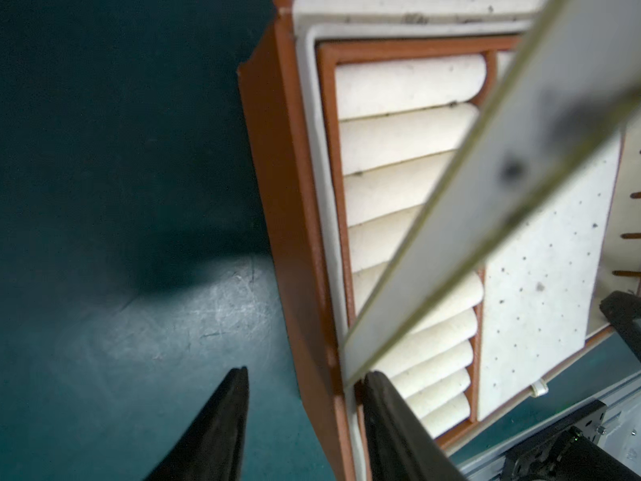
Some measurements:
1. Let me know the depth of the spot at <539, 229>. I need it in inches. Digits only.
5.2
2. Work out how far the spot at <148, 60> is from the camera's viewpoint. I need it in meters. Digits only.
0.095
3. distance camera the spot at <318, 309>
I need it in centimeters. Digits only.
8.7
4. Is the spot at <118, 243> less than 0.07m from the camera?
no
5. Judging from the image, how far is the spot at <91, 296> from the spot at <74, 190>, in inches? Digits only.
1.6
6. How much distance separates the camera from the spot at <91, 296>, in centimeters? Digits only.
10.6
